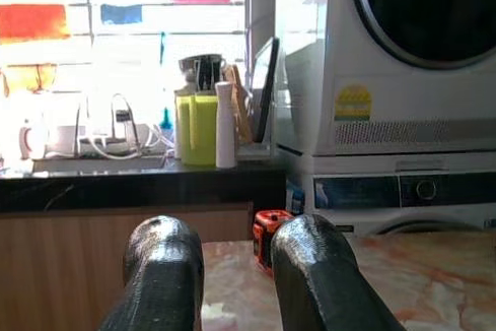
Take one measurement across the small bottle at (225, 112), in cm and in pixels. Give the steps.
Real size ≈ 22.6 cm
Opposite edges: (225, 82), (226, 167)
Size in the image = √((226 - 225)² + (167 - 82)²) = 85 px
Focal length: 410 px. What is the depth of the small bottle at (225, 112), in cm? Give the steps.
Depth = focal length · real size / size in the image = 410 · 22.6 / 85 = 109.0 cm
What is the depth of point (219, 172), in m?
1.10
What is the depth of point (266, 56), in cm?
116.6
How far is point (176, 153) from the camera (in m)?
1.31
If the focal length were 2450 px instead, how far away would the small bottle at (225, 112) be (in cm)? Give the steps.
Depth = focal length · real size / size in the image = 2450 · 22.6 / 85 = 651.4 cm
